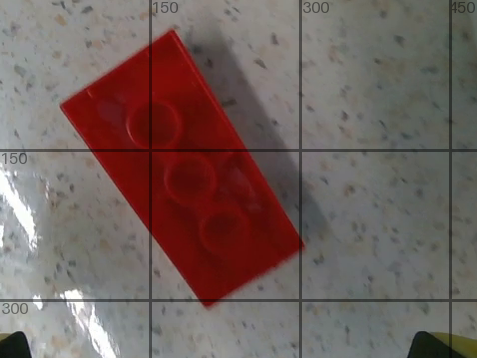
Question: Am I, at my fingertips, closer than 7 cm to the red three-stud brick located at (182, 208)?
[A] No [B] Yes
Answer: B

